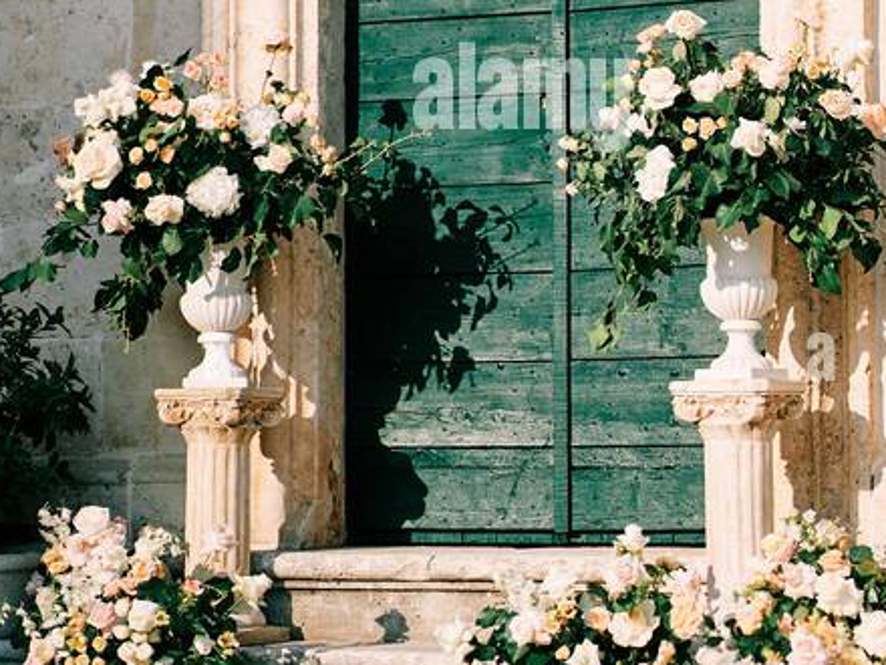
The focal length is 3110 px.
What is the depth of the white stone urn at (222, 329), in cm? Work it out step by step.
Opposite edges: (216, 252), (216, 390)
True size ≈ 37.7 cm
Size in pixels = 390 − 252 = 138 px
Distance = focal length × true size ÷ size in pixels = 3110 × 37.7 ÷ 138 = 849.6 cm
